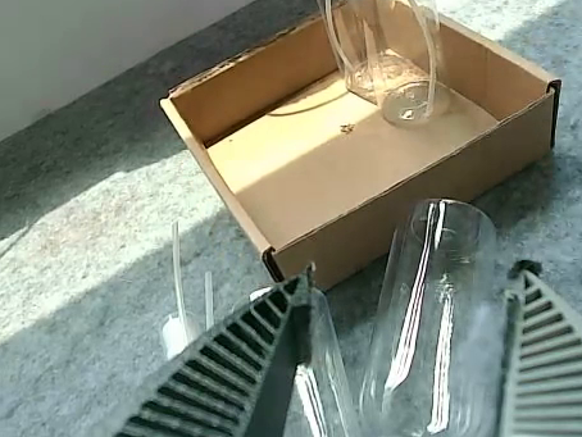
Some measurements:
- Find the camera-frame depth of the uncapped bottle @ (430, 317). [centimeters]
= 23
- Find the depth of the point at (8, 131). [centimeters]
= 44
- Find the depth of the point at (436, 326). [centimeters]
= 23
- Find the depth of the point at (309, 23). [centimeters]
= 35
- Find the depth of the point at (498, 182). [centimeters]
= 27
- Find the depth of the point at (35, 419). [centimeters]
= 27
